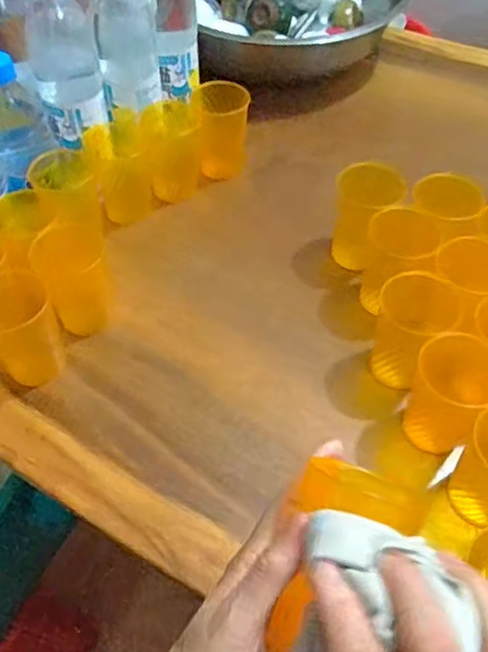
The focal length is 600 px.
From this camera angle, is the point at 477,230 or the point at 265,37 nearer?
the point at 477,230

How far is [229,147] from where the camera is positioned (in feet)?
2.260

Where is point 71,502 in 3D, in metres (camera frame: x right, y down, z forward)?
(-0.134, 0.137, 0.464)

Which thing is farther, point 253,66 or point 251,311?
point 253,66

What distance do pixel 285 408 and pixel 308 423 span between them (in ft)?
0.081

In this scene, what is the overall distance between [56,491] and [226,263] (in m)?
0.293

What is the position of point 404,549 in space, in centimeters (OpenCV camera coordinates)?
(7.1, 9.8, 26.6)

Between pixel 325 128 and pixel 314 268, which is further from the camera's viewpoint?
pixel 325 128

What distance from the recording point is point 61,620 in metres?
0.770

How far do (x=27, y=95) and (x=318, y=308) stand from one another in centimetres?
35.1

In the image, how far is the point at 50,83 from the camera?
0.572 meters

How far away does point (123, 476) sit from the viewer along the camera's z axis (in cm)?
48.1

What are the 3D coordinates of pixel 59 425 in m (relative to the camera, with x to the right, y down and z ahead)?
(-0.156, 0.084, 0.504)

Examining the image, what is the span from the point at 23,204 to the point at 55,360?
0.152 metres

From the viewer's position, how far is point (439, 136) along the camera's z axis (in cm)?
83.7

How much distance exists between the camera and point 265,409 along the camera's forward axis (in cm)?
51.6

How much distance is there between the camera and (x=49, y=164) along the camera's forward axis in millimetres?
597

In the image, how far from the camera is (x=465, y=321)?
46.6cm

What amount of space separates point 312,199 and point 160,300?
227 millimetres

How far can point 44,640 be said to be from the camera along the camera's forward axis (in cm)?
76.1

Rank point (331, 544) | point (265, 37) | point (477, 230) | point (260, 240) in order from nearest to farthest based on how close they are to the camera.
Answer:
point (331, 544), point (477, 230), point (260, 240), point (265, 37)

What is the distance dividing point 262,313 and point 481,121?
455 mm

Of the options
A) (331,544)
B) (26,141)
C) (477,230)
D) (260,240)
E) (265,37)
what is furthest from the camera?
(265,37)
